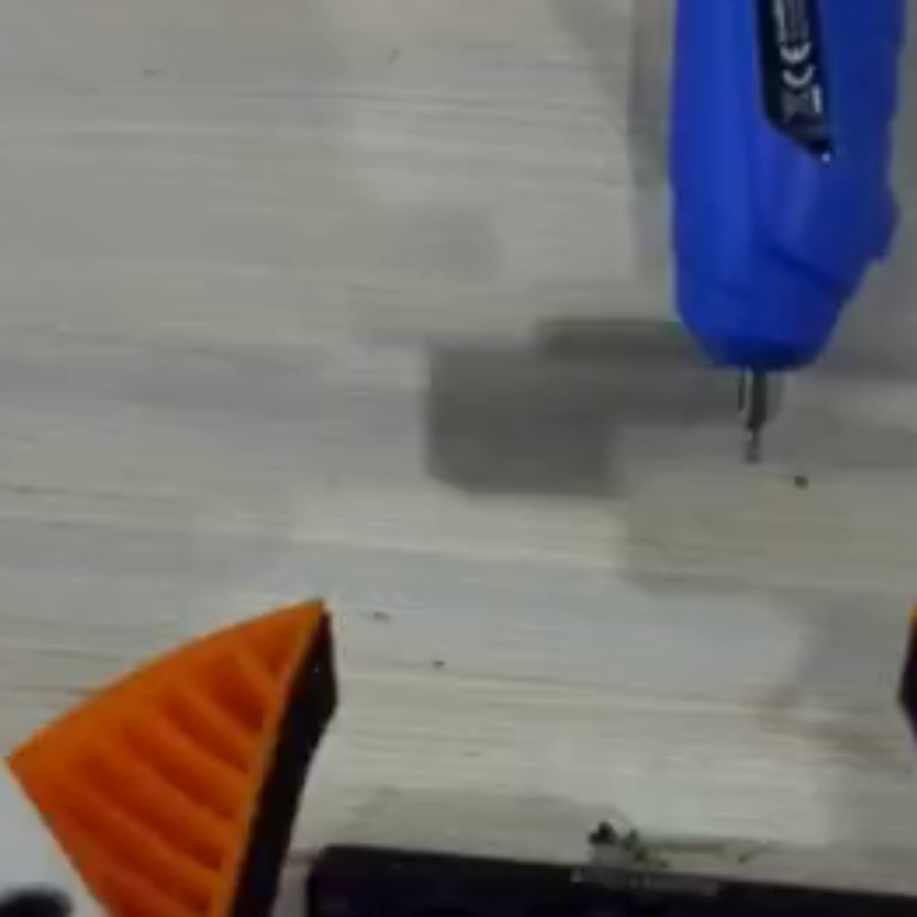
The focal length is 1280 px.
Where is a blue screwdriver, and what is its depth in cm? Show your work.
Position in the image: (792, 8)
Edges: (674, 196), (894, 205)
Size in pixels = sqrt((894 - 674)^2 + (205 - 196)^2) = 220 px
Actual size ≈ 4.5 cm
Distance from the camera = focal length * actual size / size in pixels = 1280 * 4.5 / 220 = 26.2 cm
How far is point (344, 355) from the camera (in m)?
0.320
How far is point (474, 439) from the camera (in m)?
0.327
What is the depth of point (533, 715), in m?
0.361
